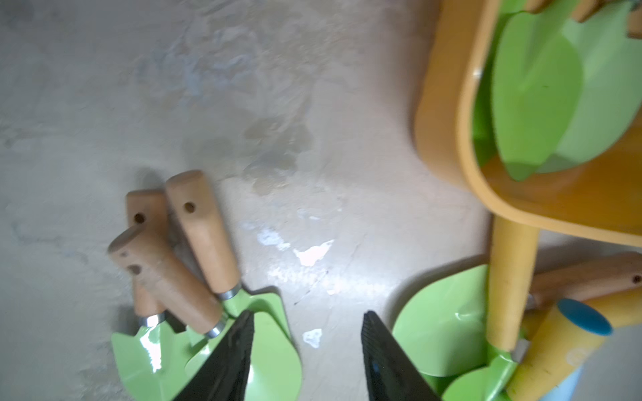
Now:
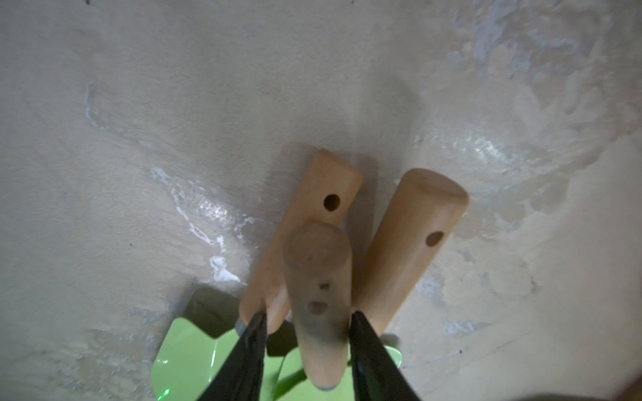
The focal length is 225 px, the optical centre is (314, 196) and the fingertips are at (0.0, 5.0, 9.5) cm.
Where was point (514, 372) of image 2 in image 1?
[383, 267]
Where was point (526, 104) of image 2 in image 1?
[242, 100]
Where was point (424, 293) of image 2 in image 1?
[269, 243]
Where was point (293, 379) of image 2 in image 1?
[202, 343]
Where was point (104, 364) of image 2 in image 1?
[99, 394]
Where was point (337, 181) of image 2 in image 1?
[139, 205]
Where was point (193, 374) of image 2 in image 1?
[146, 372]
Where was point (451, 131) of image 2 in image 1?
[210, 139]
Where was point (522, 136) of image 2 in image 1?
[254, 117]
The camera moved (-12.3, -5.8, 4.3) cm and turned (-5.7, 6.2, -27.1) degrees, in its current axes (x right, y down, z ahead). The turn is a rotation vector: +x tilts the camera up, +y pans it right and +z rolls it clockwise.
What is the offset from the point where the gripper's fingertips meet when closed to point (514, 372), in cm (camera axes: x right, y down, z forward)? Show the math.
Same point in image 1: (383, 267)
Lens distortion: small
With the camera's turn undone = (383, 267) rotated by (5.7, -6.2, 27.1) degrees = (324, 259)
Disparity in x = 324 - 514 = -190 px
Pixels from centre = 324 - 314 = 10 px
Depth = (focal length · move right - pixels from centre · move ahead) / disparity = (225 · (-12.3) - 10 · 4.3) / (-190) = (-2767.5 - 43) / (-190) = -2810.5 / (-190) = 14.8 cm
Right of the camera ≈ 13.2 cm
Down from the camera ≈ 10.9 cm
Offset = (right, down, depth) - fingertips = (13.2, 10.9, 14.8) - (0.0, 5.0, 9.5) = (13.2, 5.9, 5.3) cm
If I closed now, would that point be between the fingertips? no
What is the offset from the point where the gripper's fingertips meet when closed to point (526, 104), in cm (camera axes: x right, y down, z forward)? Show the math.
Same point in image 1: (242, 100)
Lens distortion: small
With the camera's turn undone = (242, 100) rotated by (5.7, -6.2, 27.1) degrees = (273, 39)
Disparity in x = 273 - 526 = -253 px
Pixels from centre = 273 - 314 = -41 px
Depth = (focal length · move right - pixels from centre · move ahead) / disparity = (225 · (-12.3) - (-41) · 4.3) / (-253) = (-2767.5 - (-176.3)) / (-253) = -2591.2 / (-253) = 10.2 cm
Right of the camera ≈ 9.6 cm
Down from the camera ≈ -3.9 cm
Offset = (right, down, depth) - fingertips = (9.6, -3.9, 10.2) - (0.0, 5.0, 9.5) = (9.6, -8.9, 0.7) cm
If I closed now, would that point be between the fingertips? no
